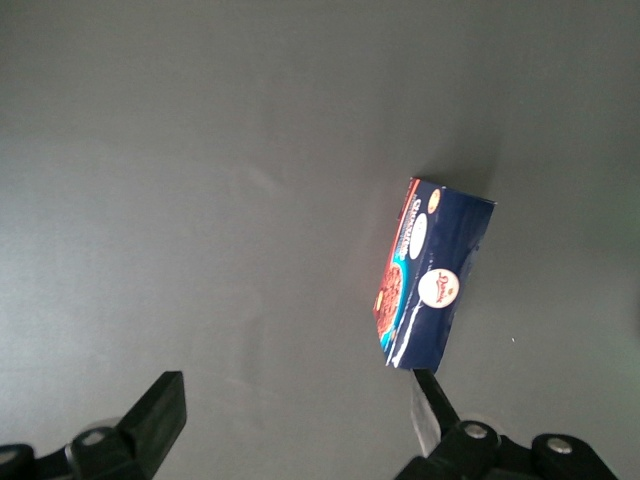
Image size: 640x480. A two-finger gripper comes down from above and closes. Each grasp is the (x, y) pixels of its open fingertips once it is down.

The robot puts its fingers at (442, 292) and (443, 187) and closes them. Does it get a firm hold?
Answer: No

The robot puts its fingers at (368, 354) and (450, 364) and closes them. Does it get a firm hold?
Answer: No

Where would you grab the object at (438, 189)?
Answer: [[385, 255], [485, 270]]

